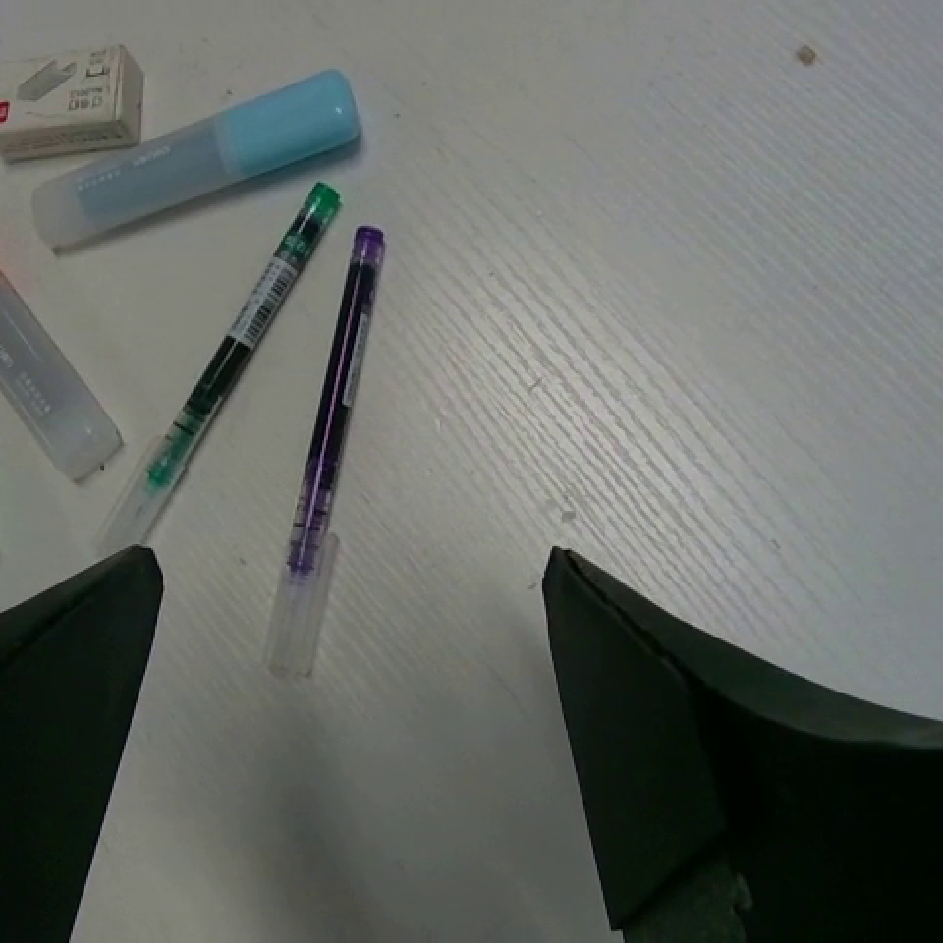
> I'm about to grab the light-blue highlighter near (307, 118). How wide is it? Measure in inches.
0.9 in
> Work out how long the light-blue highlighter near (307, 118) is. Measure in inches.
4.7 in
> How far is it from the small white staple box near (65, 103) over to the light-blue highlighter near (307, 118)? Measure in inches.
3.6 in
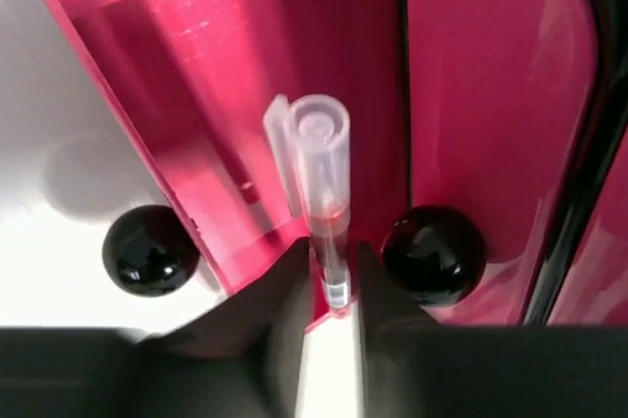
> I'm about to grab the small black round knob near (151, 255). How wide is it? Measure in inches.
1.1 in
